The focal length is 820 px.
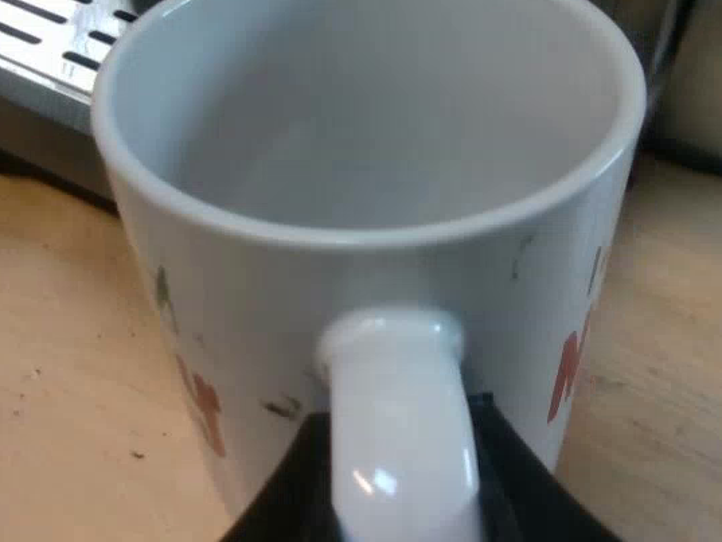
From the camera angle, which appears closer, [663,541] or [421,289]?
[421,289]

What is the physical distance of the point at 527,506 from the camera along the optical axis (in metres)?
0.078

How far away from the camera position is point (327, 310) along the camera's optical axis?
10.5 centimetres

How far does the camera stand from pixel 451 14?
159 mm

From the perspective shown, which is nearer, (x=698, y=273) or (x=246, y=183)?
(x=246, y=183)

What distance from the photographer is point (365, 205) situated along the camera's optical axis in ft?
0.614

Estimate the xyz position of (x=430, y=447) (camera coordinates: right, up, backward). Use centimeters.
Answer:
(0.7, -1.9, -8.8)

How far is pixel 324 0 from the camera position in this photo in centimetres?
15.9

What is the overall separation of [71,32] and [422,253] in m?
0.299

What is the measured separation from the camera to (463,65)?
163mm

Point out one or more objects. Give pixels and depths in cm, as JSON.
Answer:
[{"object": "drip tray", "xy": [12, 12], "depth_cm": 36.1}, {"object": "white mug", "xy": [348, 281], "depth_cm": 10.2}]

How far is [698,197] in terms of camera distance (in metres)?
0.375

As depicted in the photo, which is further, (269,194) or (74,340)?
(74,340)

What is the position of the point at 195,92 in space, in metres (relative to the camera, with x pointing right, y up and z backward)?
(-0.030, 0.033, -0.152)

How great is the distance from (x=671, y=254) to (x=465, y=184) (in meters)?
0.210

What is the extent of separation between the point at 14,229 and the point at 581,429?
0.815ft

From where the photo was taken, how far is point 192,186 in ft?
0.516

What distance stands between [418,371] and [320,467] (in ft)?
0.056
